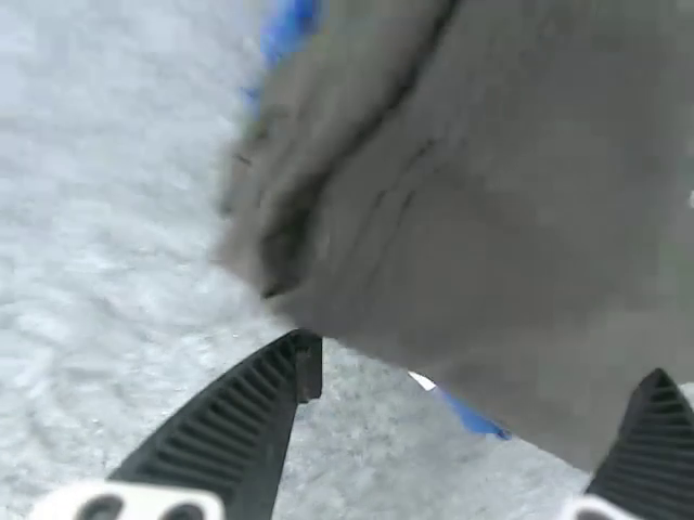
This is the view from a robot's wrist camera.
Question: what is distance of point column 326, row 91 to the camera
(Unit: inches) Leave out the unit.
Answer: 3.8

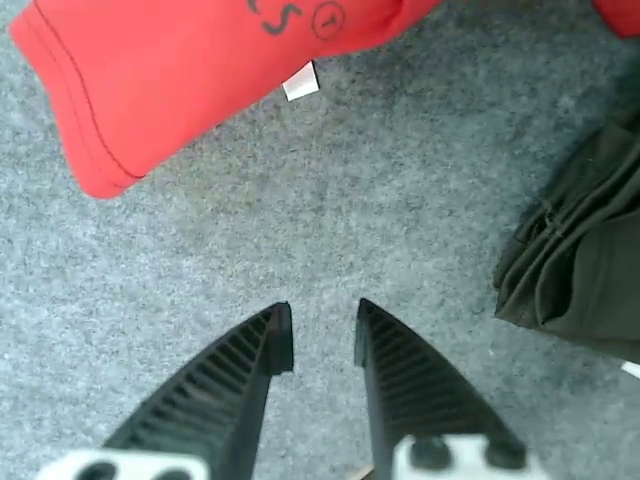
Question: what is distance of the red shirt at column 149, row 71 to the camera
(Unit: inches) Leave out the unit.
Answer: 5.6

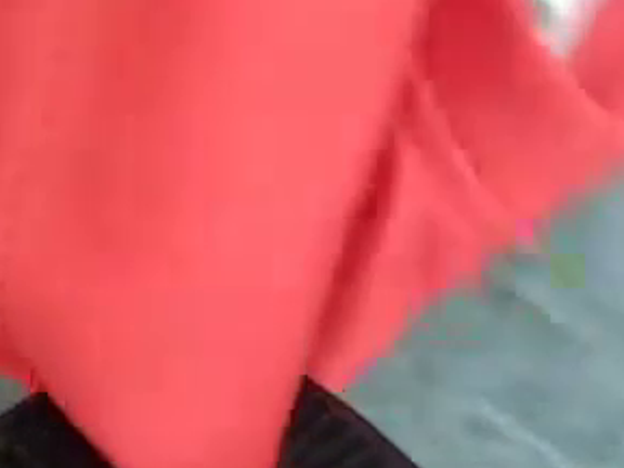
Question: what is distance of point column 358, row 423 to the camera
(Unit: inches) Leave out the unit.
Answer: 4.6

